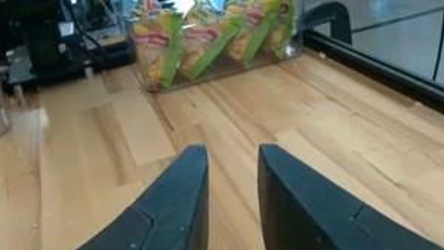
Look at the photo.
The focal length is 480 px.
the point at (x=185, y=185) depth (from camera) (mm): 83
real distance the point at (x=409, y=77) to the point at (x=185, y=185) (mm): 506
camera-to-point at (x=15, y=120) distance (mm): 617
